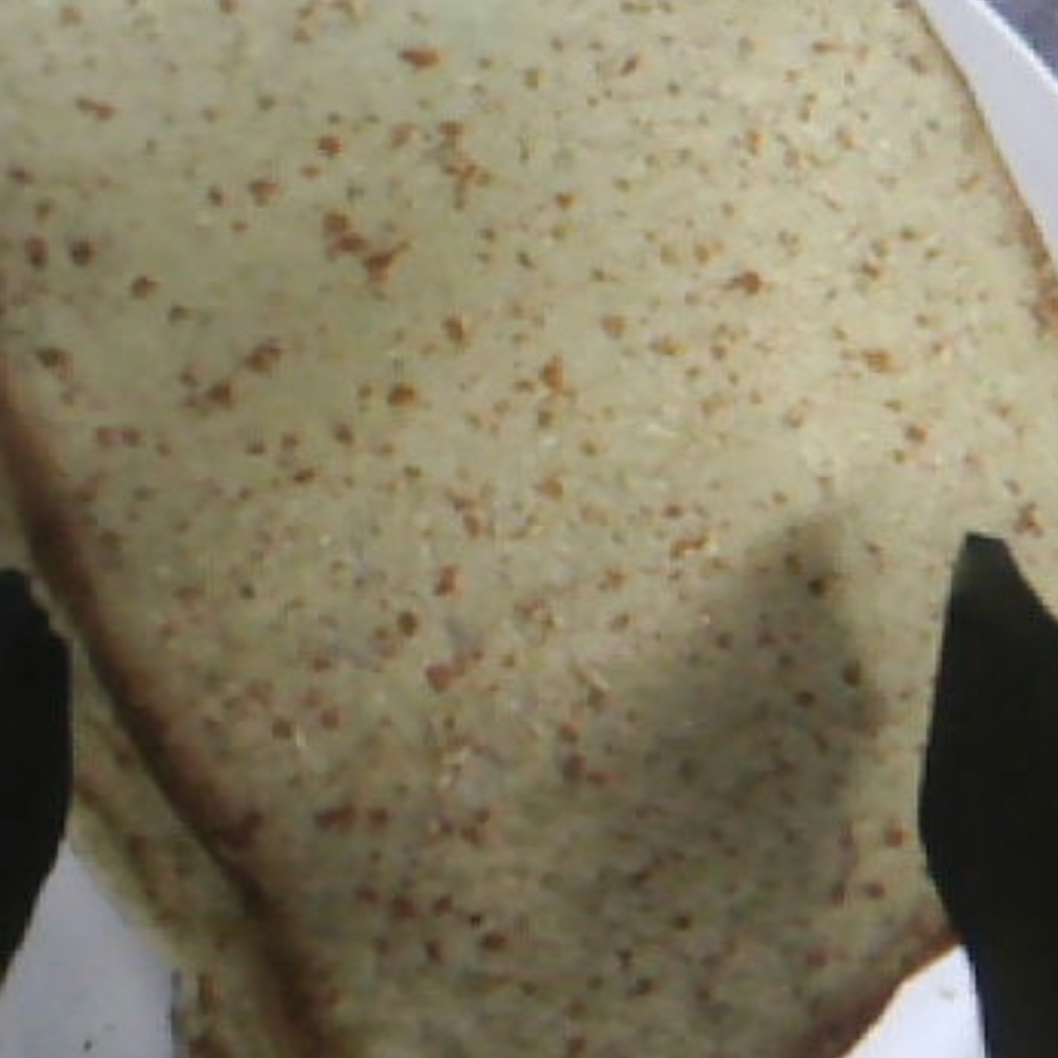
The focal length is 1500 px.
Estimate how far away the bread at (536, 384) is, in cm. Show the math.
Actual span ≈ 11.0 cm
Edge pixels: (86, 654), (978, 120)
Apparent span = √((978 − 86)² + (654 − 120)²) = 1040 px
Distance from the camera = focal length × actual span ÷ apparent span = 1500 × 11.0 ÷ 1040 = 15.9 cm
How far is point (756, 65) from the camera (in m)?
0.161
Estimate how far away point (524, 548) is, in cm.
14.3
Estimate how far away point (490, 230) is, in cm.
14.7
